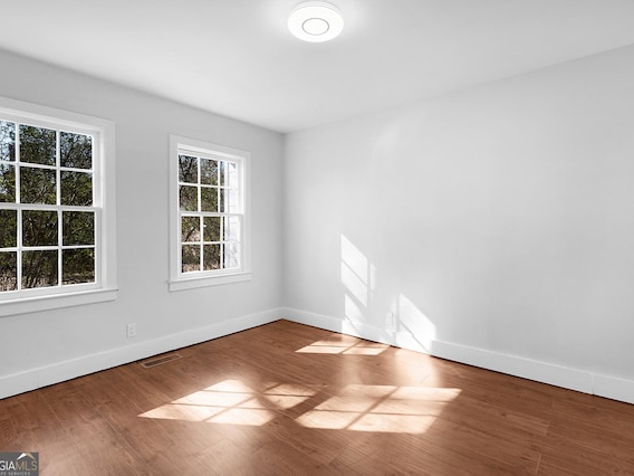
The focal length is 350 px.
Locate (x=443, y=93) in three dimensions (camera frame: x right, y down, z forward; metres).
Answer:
(1.31, -1.50, 3.61)

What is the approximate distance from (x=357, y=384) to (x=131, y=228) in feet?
8.78

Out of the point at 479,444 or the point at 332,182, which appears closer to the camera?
the point at 479,444

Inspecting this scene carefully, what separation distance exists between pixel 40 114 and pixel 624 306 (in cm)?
503

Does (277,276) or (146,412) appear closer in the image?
(146,412)

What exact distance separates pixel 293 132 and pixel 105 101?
240 cm

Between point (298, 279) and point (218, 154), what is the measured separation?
79.5 inches

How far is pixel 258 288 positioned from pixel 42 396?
2.54 metres

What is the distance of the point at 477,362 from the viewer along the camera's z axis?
3414 mm

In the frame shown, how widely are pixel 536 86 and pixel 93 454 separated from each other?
431cm

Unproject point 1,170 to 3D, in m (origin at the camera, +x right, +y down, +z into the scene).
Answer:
(-2.59, -0.55, 2.95)

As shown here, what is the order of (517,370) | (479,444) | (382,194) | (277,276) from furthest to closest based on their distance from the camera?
1. (277,276)
2. (382,194)
3. (517,370)
4. (479,444)

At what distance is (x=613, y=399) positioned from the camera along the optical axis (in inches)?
108

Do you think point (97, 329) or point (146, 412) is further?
point (97, 329)

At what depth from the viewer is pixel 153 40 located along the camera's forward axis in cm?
266

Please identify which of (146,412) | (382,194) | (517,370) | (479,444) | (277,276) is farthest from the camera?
(277,276)

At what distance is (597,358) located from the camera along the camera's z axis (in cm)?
282

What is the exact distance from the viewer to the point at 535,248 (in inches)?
123

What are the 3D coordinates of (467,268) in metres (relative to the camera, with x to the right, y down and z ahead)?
(1.51, 0.31, 3.50)

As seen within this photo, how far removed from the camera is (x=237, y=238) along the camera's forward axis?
476 centimetres

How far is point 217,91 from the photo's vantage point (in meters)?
3.62

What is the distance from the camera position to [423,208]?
12.5ft

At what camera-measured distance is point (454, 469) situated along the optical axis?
1.94 m
